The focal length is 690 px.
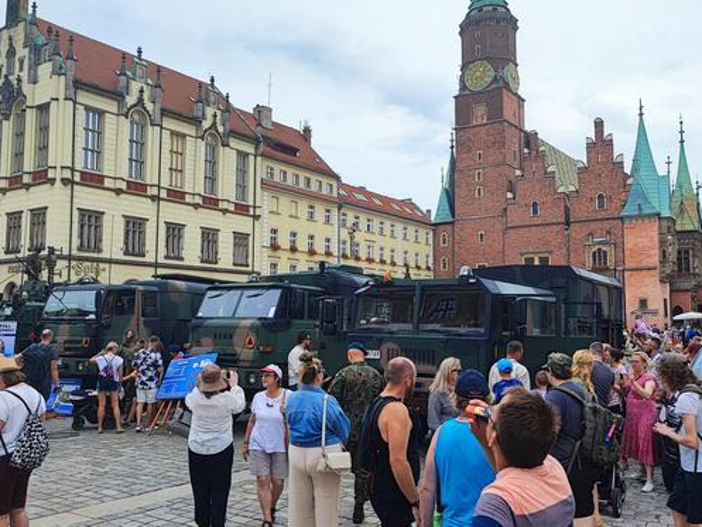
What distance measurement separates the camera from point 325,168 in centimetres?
5758

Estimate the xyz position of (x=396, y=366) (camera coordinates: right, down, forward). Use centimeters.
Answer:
(31, 70, 473)

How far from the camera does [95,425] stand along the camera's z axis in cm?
1411

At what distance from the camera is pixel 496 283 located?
1086 centimetres

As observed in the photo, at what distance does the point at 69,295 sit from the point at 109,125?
2418 cm

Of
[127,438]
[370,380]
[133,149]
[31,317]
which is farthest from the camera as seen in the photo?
[133,149]

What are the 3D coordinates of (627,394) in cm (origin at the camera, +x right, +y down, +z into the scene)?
(375, 178, 932)

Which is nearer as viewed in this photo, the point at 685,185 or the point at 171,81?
the point at 171,81

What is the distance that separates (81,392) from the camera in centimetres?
1426

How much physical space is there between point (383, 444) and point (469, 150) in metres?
65.1

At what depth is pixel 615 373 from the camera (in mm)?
9369

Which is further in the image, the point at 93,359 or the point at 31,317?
the point at 31,317

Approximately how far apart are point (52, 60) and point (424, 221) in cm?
4327

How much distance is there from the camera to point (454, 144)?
235 ft

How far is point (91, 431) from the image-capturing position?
13.4m

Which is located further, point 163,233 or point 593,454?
point 163,233

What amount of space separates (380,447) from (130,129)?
38.0m

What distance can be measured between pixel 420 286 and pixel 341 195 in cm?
5013

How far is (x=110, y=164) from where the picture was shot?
38.1 meters

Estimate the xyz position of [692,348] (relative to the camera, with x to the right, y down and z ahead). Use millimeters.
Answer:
(6975, 1729, 14015)

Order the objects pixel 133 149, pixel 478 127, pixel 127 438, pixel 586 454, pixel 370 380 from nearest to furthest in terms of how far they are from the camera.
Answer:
1. pixel 586 454
2. pixel 370 380
3. pixel 127 438
4. pixel 133 149
5. pixel 478 127

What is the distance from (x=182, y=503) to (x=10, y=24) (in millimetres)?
40237

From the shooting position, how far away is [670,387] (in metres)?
5.65
